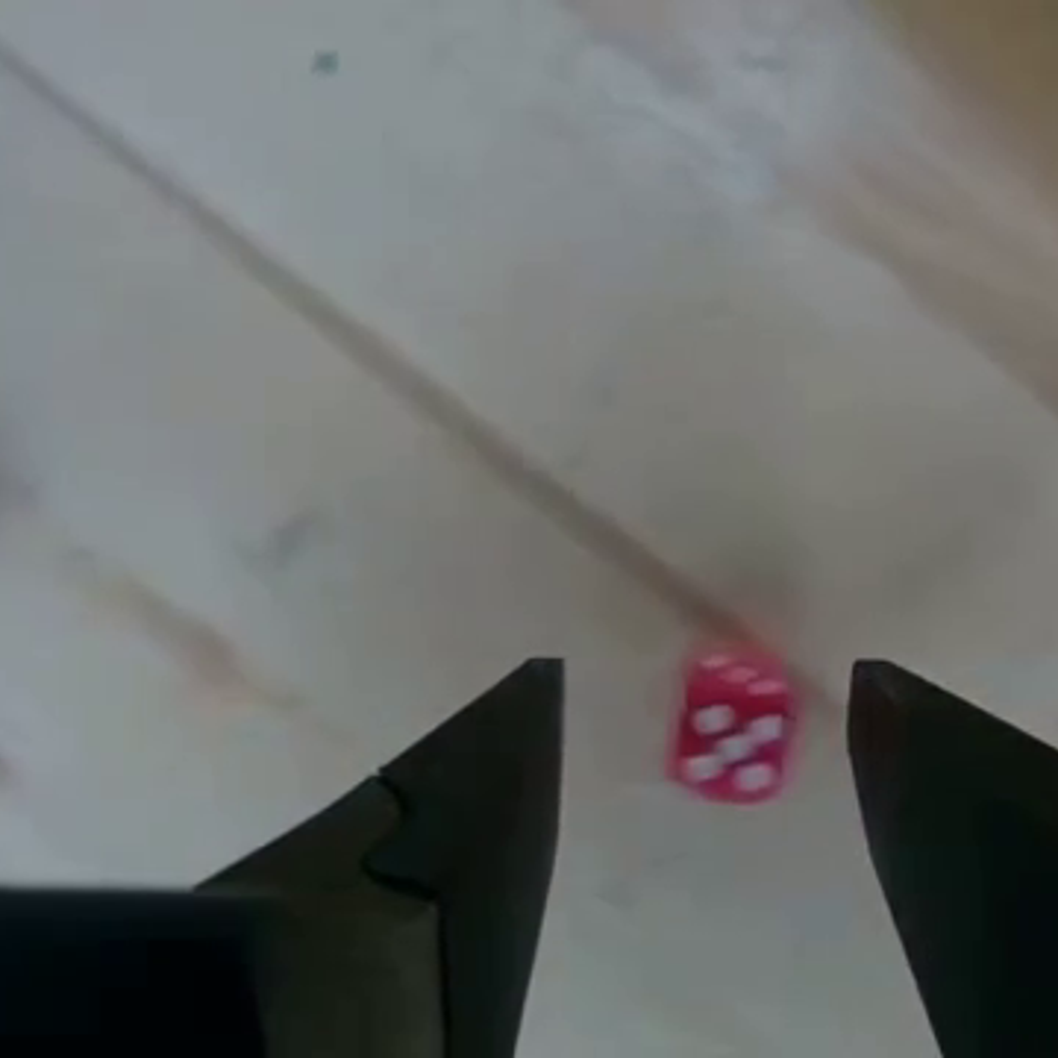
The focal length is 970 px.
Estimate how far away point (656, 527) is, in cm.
12.0
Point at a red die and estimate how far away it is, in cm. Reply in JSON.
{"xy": [730, 745], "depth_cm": 12.2}
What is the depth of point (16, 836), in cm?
13.1
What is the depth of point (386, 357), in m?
0.12
